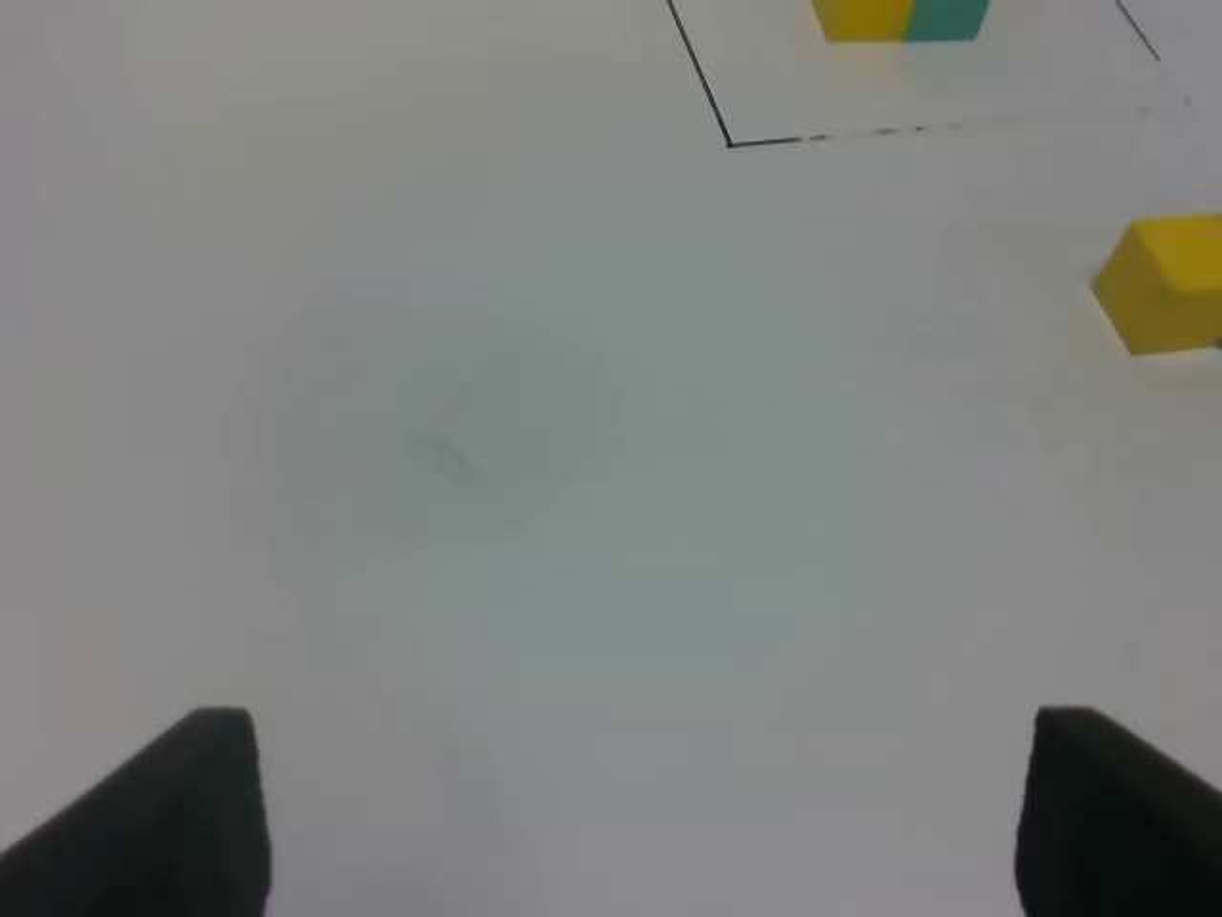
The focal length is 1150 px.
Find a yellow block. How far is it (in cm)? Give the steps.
Position in the image: (1159, 281)
Opposite edges: (1158, 220), (1158, 352)
Apparent span = 352 - 220 = 132 px
Actual span ~ 5.1 cm
Distance from the camera = focal length * actual span / apparent span = 1150 * 5.1 / 132 = 44.4 cm
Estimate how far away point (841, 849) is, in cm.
33.9
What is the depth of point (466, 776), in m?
0.340
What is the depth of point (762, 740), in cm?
35.6
